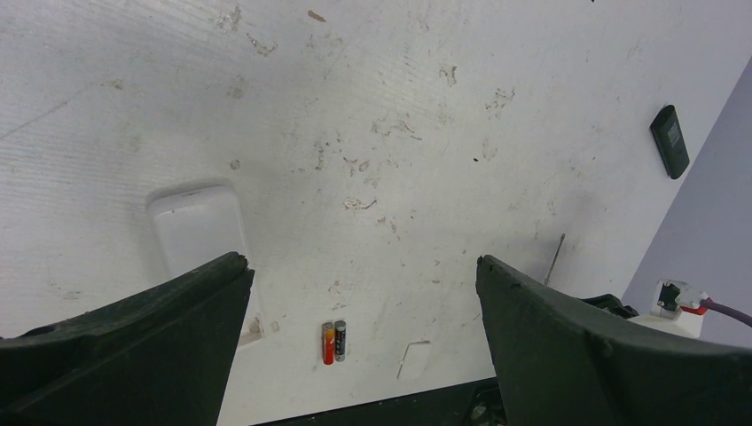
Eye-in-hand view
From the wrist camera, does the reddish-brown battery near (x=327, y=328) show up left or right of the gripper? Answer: In this image, the reddish-brown battery near (x=327, y=328) sits on the gripper's left.
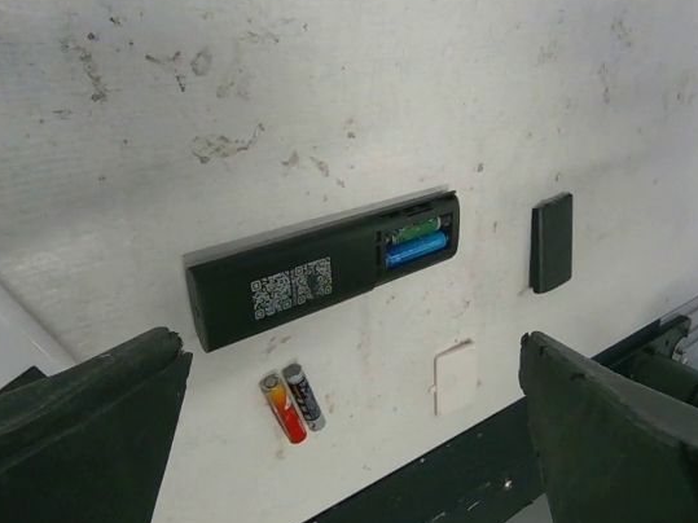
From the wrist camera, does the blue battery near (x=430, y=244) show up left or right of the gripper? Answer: In this image, the blue battery near (x=430, y=244) sits on the gripper's right.
